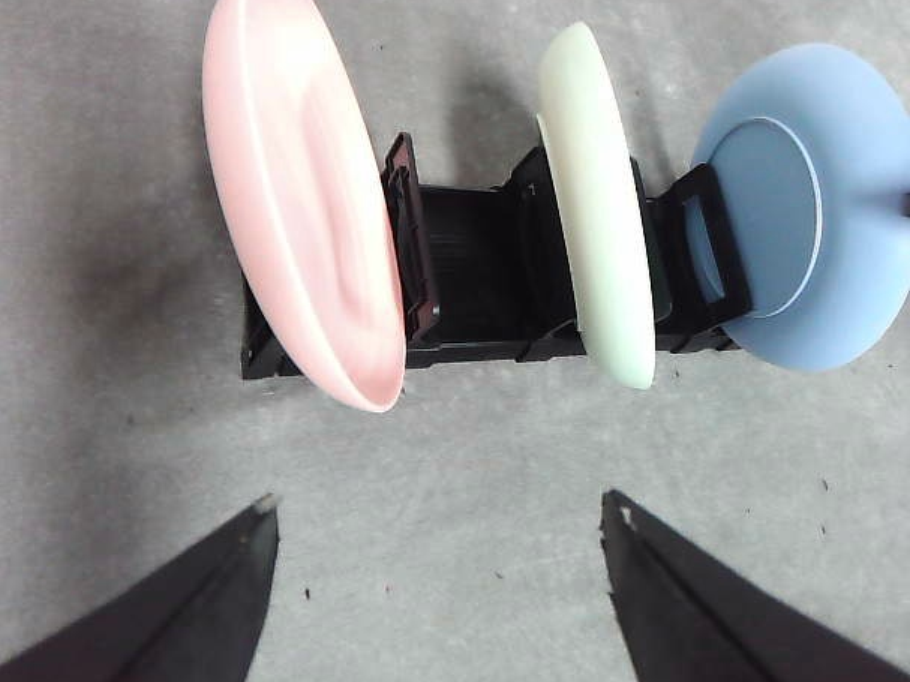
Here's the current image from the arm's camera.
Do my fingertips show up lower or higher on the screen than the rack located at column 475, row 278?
Lower.
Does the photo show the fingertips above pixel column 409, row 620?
Yes.
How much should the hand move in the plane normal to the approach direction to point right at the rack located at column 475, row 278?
2.1 cm right and 3.7 cm down.
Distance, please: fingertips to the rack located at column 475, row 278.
32.0 cm.
